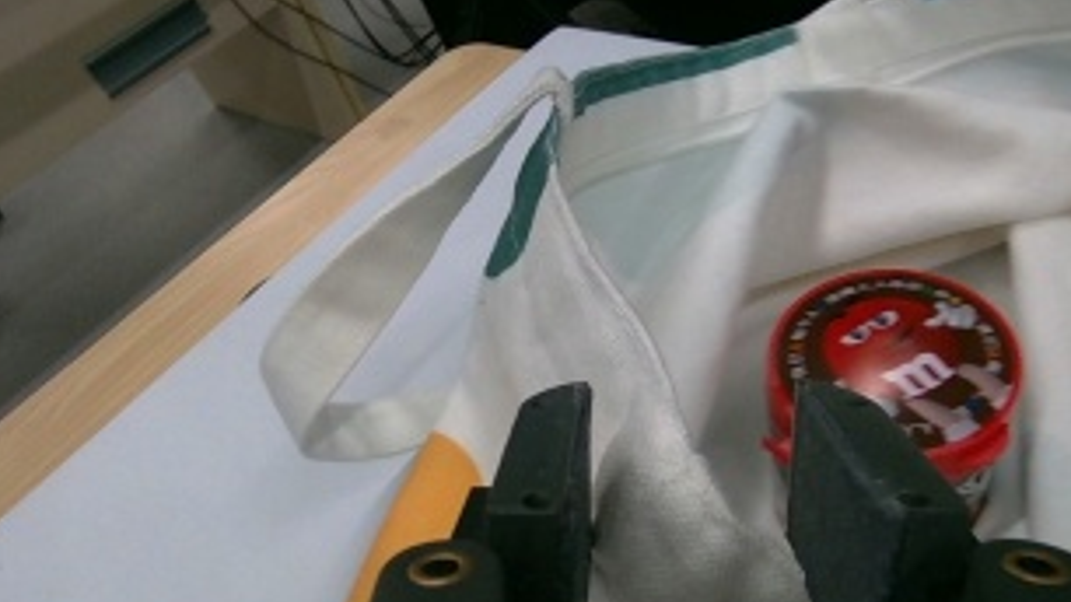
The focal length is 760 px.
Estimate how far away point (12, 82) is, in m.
1.099
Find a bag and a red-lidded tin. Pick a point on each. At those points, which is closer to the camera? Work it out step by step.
Bag: at (978, 131), depth ≈ 24.4 cm
Red-lidded tin: at (890, 334), depth ≈ 19.8 cm
Comparison: 19.8 < 24.4
Answer: red-lidded tin
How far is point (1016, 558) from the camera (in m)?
0.071
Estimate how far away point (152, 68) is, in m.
1.236
